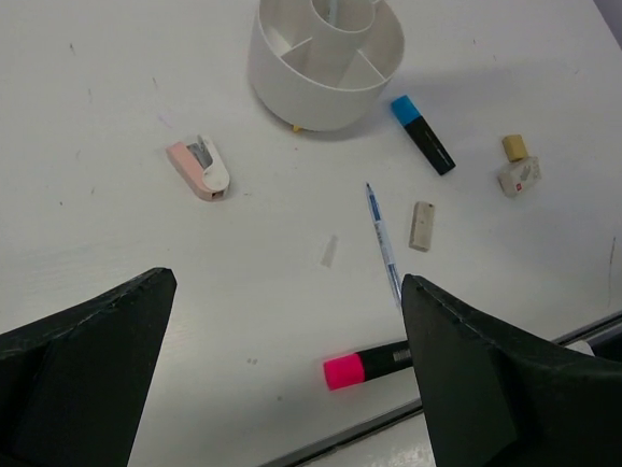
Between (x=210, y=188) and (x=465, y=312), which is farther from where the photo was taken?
(x=210, y=188)

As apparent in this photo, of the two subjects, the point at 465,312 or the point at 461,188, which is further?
the point at 461,188

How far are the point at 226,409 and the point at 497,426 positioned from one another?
0.321 m

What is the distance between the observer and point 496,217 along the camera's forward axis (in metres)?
0.505

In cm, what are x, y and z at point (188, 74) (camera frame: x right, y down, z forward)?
(-13.0, -16.9, 44.6)

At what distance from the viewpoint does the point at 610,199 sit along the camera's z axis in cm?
57.1

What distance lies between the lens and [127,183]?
0.392 m

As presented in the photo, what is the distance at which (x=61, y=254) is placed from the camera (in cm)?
35.7

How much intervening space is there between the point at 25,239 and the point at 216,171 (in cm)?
17.3

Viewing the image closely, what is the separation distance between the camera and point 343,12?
15.69 inches

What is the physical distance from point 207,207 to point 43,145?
6.22 inches

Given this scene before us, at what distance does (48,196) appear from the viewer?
0.368 metres

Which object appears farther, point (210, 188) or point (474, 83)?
point (474, 83)

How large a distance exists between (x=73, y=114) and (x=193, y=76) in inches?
4.92

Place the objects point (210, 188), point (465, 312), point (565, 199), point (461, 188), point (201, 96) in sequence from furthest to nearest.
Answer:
point (565, 199)
point (461, 188)
point (201, 96)
point (210, 188)
point (465, 312)

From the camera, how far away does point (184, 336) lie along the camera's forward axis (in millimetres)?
366

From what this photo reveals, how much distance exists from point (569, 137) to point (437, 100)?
20.7 cm

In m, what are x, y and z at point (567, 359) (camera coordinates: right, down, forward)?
(0.045, 0.022, 0.075)

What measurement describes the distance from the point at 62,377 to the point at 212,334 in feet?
0.982

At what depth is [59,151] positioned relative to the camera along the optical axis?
0.383 metres

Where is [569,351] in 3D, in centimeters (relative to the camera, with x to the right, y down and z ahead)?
(5.0, 2.3, 8.3)

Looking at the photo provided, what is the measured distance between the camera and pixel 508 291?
1.568ft

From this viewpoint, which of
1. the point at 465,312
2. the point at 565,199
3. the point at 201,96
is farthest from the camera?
the point at 565,199
